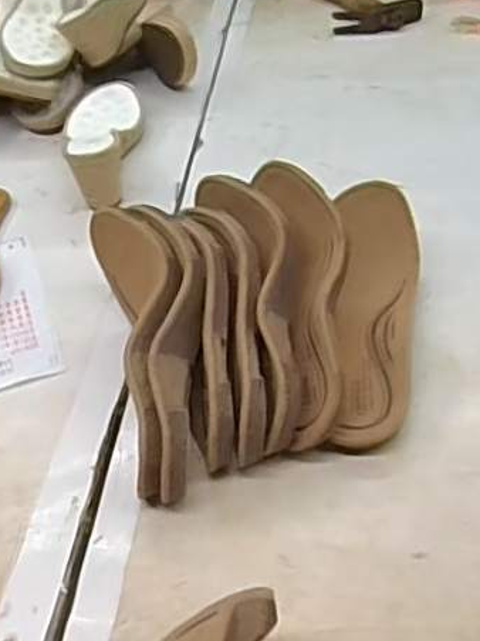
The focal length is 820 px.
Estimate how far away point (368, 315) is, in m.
0.544
